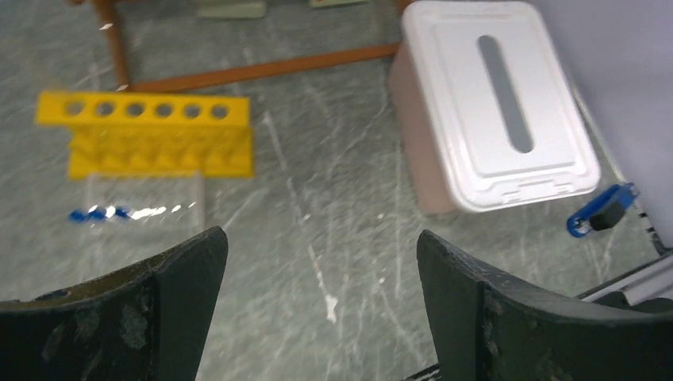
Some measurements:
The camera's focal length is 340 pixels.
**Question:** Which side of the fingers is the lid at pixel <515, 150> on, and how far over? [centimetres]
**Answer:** 22.3 centimetres right

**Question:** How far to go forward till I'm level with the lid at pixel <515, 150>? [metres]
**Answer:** 0.223 metres

